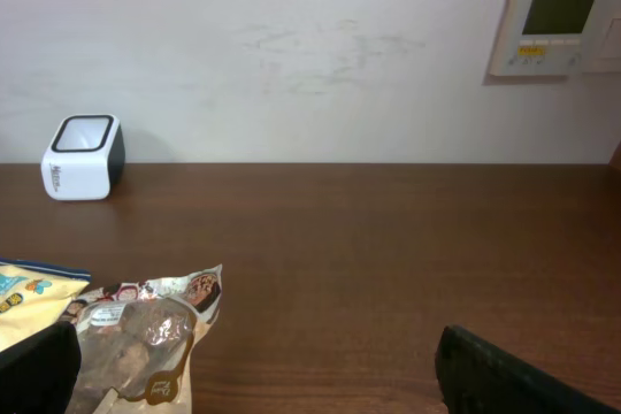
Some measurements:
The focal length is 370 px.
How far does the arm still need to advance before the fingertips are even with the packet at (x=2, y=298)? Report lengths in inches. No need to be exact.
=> The packet at (x=2, y=298) is 7 in ahead.
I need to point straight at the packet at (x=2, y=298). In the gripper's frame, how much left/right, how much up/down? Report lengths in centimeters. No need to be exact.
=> You'd move 21 cm to the left and 12 cm down.
